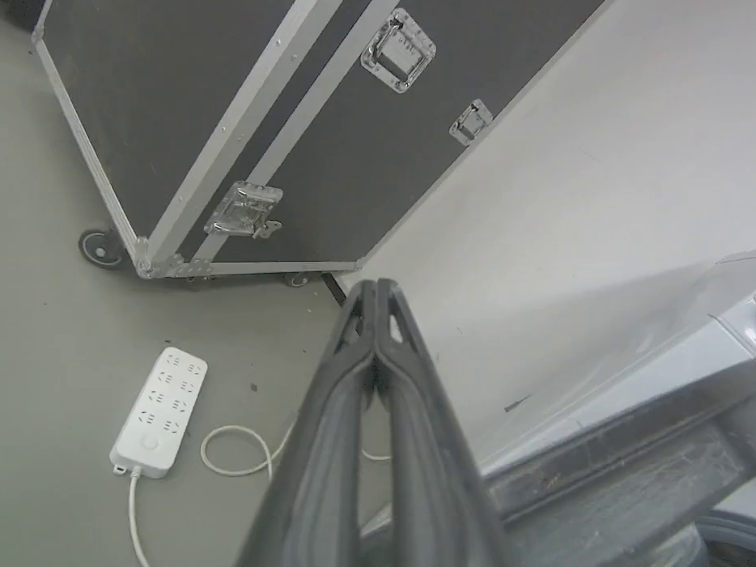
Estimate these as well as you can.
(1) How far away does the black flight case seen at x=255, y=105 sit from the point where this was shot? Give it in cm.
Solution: 66.6cm
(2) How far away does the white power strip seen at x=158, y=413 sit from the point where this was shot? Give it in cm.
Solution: 70.2cm
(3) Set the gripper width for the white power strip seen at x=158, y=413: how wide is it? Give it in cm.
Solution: 9.9cm
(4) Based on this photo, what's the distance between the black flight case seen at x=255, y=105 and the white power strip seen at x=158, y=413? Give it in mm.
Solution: 570mm
